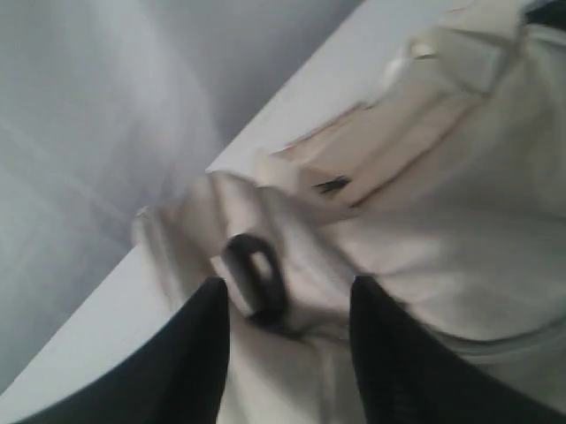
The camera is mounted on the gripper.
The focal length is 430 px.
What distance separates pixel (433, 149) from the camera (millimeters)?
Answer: Estimated at 421 mm.
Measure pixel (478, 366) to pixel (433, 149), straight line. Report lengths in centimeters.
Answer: It's about 27.8 cm.
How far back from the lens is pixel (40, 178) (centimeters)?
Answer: 59.5 cm, roughly.
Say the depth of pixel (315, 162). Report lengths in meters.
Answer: Looks like 0.478 m.
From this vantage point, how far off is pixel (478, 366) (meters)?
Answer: Its depth is about 0.175 m.
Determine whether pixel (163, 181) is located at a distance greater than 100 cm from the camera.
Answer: No.
